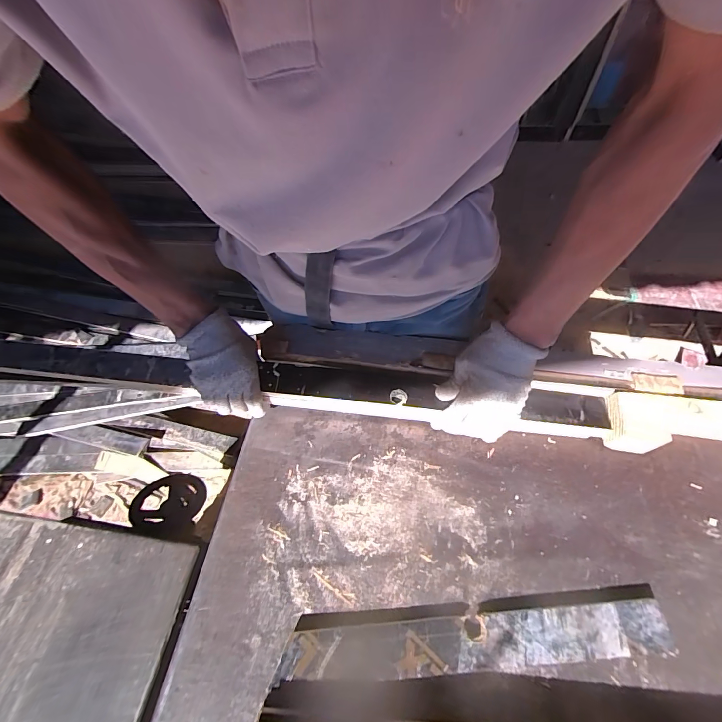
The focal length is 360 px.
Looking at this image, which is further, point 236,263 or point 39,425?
point 39,425

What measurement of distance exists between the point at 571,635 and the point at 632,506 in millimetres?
188

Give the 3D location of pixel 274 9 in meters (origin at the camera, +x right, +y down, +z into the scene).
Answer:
(-0.034, -0.136, 0.141)

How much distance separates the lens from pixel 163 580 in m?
0.43

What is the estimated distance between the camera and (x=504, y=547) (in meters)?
0.45

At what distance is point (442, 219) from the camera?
1.209ft

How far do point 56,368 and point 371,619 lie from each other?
52.2 centimetres

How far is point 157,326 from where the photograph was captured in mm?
1498

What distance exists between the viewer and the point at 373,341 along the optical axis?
0.55m

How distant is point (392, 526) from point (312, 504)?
10.8 cm

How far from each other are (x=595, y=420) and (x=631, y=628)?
0.774ft

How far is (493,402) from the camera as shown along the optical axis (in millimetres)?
436

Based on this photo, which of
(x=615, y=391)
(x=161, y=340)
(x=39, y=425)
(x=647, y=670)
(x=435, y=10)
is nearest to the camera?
(x=435, y=10)

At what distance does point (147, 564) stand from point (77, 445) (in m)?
1.01

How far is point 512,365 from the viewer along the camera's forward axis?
16.87 inches

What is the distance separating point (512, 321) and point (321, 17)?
342mm

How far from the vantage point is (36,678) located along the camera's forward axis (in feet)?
1.27

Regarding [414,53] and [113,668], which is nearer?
[414,53]

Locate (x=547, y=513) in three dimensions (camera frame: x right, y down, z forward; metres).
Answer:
(0.243, 0.198, 0.474)

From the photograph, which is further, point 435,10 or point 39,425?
point 39,425

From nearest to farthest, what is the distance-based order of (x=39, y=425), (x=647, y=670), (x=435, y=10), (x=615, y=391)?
1. (x=435, y=10)
2. (x=647, y=670)
3. (x=615, y=391)
4. (x=39, y=425)

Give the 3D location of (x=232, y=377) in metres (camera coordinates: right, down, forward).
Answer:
(-0.159, 0.020, 0.453)

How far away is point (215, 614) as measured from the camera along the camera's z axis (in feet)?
1.37
